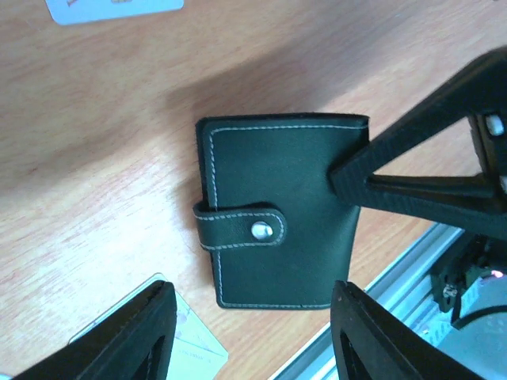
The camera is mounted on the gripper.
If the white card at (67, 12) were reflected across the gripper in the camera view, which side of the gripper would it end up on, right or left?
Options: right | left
right
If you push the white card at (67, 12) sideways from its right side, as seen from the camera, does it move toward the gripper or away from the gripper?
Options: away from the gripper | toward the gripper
away from the gripper
